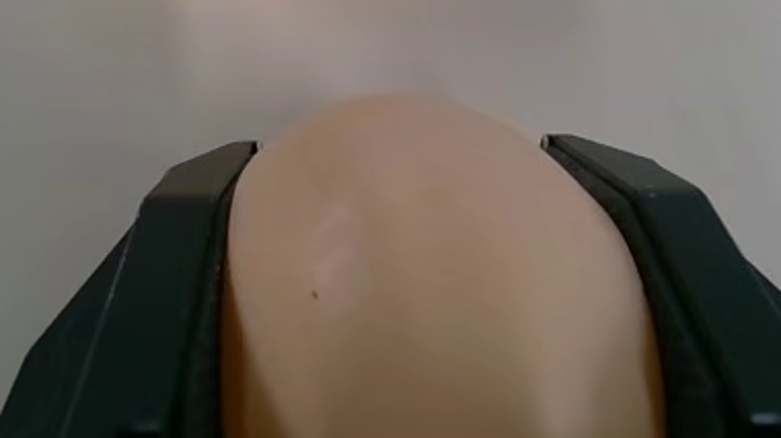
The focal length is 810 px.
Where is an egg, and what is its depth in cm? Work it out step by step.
Pixel: (444, 381)
Opposite edges: (222, 347), (654, 347)
Size in the image = 654 - 222 = 432 px
Physical size ≈ 3.6 cm
Distance = focal length * physical size / size in the image = 810 * 3.6 / 432 = 6.8 cm
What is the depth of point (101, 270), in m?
0.068
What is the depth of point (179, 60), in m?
0.136
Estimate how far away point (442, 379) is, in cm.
6.2
